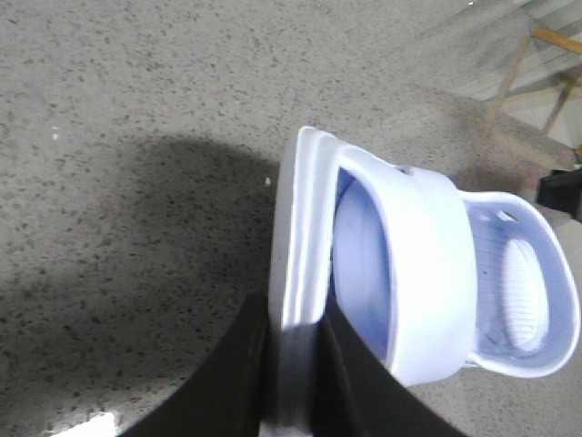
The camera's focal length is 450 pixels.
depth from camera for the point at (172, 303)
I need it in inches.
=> Looks like 7.4 in.
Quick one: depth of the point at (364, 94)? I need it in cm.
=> 34.7 cm or so.
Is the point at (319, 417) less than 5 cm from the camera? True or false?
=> false
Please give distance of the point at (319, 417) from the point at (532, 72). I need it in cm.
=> About 82.8 cm apart.
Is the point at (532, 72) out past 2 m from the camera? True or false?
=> false
